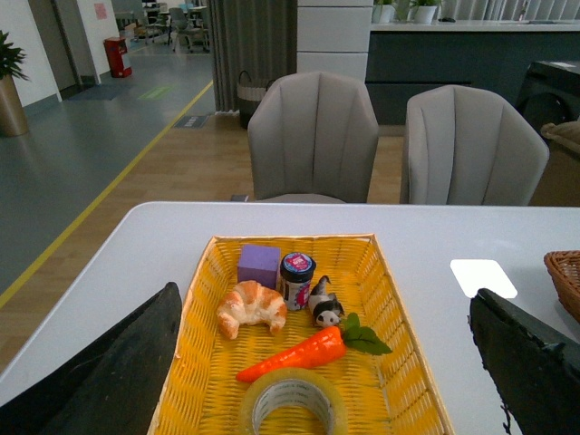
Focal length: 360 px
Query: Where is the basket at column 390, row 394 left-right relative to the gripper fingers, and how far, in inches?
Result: 4 inches right, more or less.
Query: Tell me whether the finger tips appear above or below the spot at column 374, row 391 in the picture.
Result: In the picture, the finger tips are above the spot at column 374, row 391.
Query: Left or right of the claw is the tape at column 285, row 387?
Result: The tape at column 285, row 387? left.
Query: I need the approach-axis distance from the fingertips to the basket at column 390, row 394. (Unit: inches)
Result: 7 inches or so.
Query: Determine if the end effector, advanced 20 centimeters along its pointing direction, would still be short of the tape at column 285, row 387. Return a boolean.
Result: False
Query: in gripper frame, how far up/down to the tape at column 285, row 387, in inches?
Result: Move 11 inches down.
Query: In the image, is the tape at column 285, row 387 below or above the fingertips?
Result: The tape at column 285, row 387 appears below the fingertips in the image.
